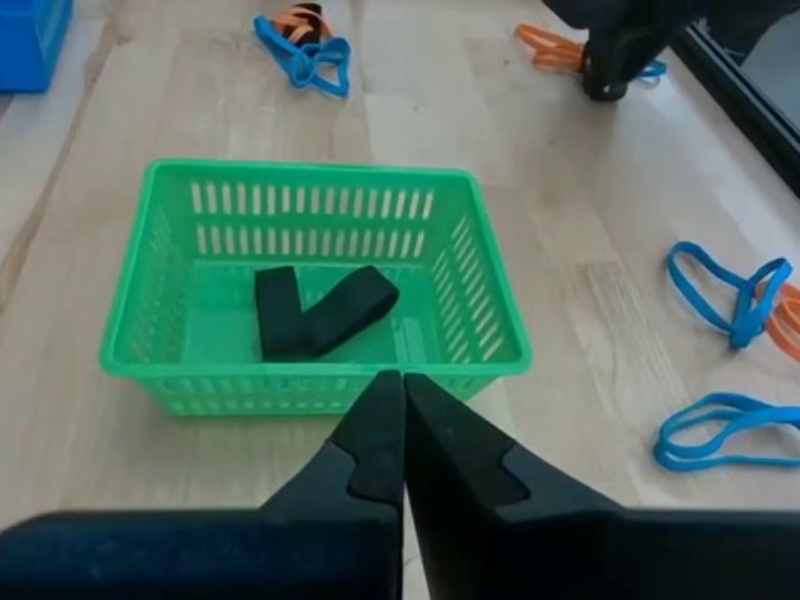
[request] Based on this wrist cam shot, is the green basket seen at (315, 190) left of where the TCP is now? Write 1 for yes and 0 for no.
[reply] 1
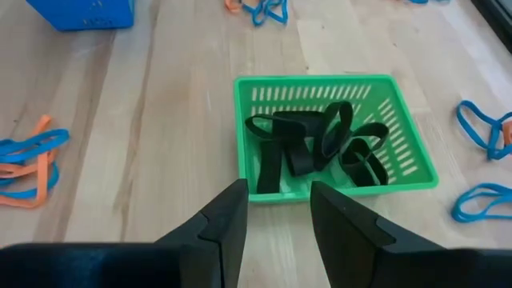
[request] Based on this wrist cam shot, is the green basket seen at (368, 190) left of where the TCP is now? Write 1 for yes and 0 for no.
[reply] 0
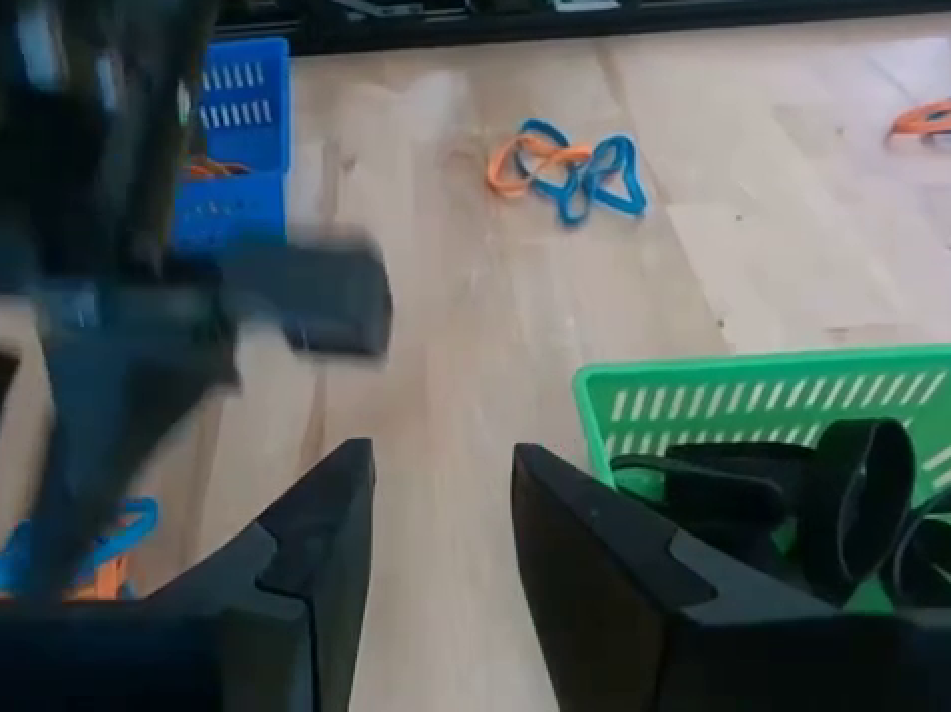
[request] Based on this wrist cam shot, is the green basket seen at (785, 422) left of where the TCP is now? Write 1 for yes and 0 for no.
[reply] 0
